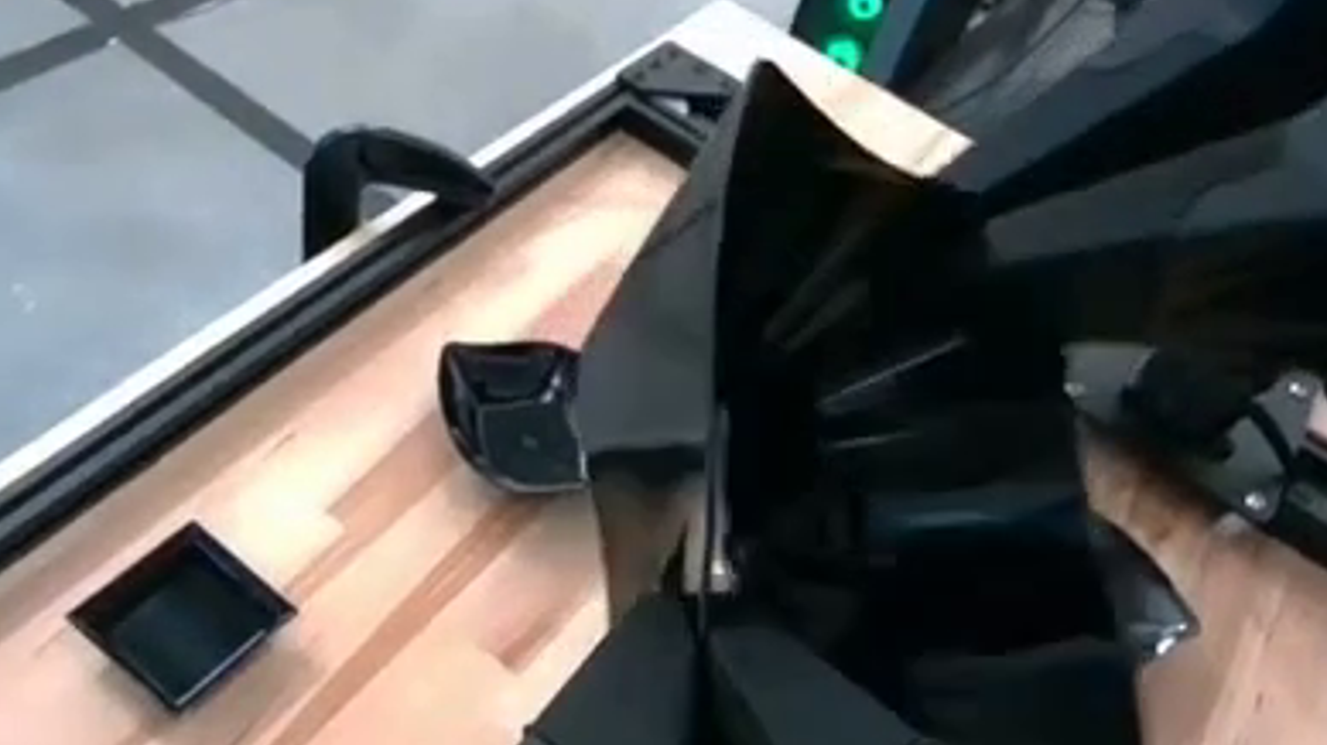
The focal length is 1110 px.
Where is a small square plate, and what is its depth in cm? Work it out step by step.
Location: (189, 610)
Edge pixels: (125, 666), (242, 561)
Size in pixels = √((242 - 125)² + (666 - 561)²) = 157 px
Actual size ≈ 5.8 cm
Depth = focal length · actual size / size in pixels = 1110 · 5.8 / 157 = 41.0 cm
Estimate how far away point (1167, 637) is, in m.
0.50
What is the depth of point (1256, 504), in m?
0.57
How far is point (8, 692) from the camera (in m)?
0.41
